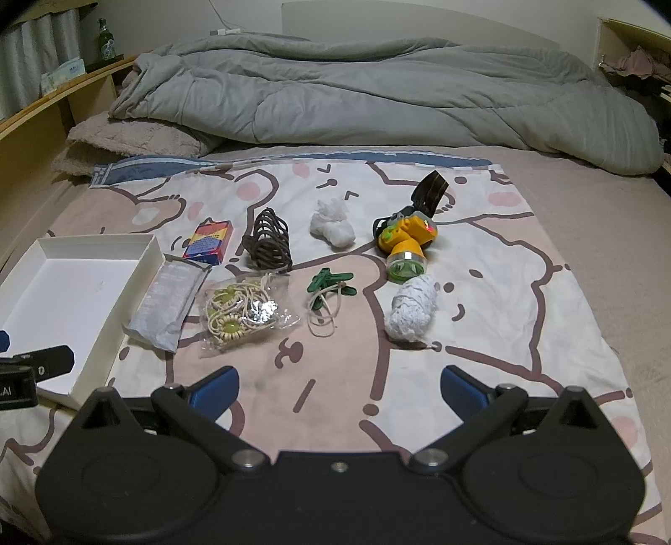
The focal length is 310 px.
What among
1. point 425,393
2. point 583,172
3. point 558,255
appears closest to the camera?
point 425,393

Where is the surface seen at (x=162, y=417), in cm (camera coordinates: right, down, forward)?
(-5.2, 3.6, 7.4)

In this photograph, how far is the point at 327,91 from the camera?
0.670 metres

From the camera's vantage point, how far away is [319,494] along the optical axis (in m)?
0.046

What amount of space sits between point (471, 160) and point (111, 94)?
46.39 inches

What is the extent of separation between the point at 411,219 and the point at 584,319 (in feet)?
0.877

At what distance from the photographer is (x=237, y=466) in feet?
0.169

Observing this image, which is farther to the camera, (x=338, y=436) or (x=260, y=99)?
(x=260, y=99)

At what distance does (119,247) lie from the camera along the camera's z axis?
40.5cm

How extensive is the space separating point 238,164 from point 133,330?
1.250 feet

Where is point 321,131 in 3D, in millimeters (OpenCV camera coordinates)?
(-49, -377, 672)

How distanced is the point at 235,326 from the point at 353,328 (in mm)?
126

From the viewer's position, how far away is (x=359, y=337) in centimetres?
32.6

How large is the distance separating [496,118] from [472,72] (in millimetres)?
193

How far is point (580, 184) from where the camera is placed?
59.5 cm

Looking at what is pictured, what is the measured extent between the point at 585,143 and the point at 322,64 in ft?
2.689

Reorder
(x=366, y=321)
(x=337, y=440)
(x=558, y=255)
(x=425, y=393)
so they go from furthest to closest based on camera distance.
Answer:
(x=558, y=255)
(x=366, y=321)
(x=425, y=393)
(x=337, y=440)

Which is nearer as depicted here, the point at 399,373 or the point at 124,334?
the point at 399,373

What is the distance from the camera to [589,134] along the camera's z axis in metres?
0.630

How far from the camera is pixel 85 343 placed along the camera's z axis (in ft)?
1.011

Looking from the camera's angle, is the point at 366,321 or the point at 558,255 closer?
the point at 366,321

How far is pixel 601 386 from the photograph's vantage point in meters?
0.251

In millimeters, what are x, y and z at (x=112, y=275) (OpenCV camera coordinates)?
(-361, -24, 395)
